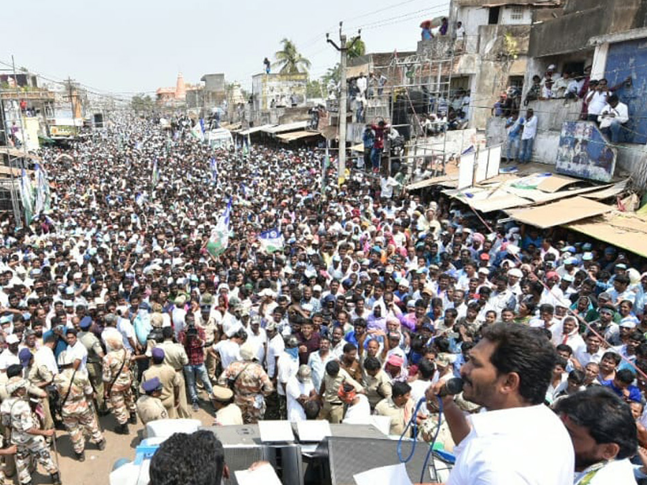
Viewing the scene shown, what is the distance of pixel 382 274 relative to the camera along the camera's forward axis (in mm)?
8459

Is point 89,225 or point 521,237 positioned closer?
point 521,237

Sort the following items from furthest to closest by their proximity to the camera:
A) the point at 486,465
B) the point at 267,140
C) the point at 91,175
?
the point at 267,140 > the point at 91,175 > the point at 486,465

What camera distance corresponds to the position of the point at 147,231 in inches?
514

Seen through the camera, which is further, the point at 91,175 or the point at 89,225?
the point at 91,175

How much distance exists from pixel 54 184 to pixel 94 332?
18125mm

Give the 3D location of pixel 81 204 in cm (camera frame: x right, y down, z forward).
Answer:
(-828, -130, 1737)

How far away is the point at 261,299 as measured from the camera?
295 inches

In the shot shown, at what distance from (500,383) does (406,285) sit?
655cm

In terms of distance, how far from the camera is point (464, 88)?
75.5 ft

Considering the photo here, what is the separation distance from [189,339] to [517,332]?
554 centimetres

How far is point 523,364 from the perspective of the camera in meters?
1.52

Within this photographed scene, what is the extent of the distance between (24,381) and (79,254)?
6.63 metres

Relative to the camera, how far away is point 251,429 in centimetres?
283

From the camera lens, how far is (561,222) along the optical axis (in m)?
9.80

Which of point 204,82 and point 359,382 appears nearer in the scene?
point 359,382

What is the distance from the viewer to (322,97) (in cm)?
5529

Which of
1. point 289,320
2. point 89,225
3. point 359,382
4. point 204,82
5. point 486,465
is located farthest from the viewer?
point 204,82

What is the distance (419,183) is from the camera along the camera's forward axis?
1598 centimetres

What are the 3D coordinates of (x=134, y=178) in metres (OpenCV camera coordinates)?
(-8.21, -2.78, 22.12)

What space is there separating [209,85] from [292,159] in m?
52.0

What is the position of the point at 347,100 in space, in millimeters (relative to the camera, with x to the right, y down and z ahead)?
(1320, -7751, 27758)

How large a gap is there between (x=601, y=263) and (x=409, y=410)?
6.70 m
